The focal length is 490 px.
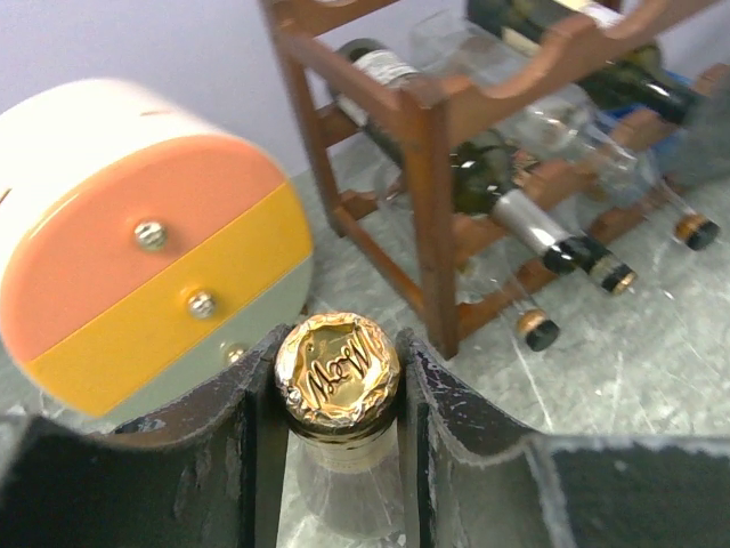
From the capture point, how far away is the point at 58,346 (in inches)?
12.48

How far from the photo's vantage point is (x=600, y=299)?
470 millimetres

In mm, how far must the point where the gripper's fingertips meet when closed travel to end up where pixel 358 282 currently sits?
385

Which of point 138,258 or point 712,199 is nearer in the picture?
point 138,258

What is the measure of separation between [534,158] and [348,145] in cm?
33.9

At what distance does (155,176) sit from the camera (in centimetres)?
31.1

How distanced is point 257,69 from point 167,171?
0.974 ft

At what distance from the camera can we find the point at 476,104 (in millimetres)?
283

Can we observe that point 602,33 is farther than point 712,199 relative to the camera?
No

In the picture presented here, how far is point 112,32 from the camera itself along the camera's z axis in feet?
1.540

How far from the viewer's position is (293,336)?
0.400 ft

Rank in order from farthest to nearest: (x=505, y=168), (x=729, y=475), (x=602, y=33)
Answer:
(x=505, y=168) → (x=602, y=33) → (x=729, y=475)

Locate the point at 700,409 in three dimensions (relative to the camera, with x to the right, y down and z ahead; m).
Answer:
(0.270, 0.108, 0.389)

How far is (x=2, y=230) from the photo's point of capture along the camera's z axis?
29.7cm

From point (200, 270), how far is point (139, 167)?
8.8 centimetres

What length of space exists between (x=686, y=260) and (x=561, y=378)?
187 mm

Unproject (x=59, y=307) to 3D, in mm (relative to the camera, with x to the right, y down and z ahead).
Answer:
(-191, 21, 306)

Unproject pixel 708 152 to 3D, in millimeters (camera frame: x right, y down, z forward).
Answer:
(103, -36, 145)

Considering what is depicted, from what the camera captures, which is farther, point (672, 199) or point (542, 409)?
point (672, 199)

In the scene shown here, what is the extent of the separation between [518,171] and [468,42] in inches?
6.75

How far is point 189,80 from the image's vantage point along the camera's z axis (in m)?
0.531

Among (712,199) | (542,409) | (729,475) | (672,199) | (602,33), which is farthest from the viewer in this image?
(712,199)

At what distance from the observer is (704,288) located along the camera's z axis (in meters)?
0.458

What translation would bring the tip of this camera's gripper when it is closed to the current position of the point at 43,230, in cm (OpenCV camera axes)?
(-18.0, -4.4, 13.3)

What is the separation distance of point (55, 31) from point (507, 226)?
0.438 metres

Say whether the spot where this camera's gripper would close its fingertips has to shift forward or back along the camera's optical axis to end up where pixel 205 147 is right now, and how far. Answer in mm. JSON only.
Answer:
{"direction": "forward", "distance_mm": 177}

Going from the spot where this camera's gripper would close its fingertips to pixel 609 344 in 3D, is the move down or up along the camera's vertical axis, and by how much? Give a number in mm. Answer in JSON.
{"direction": "down", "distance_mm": 45}
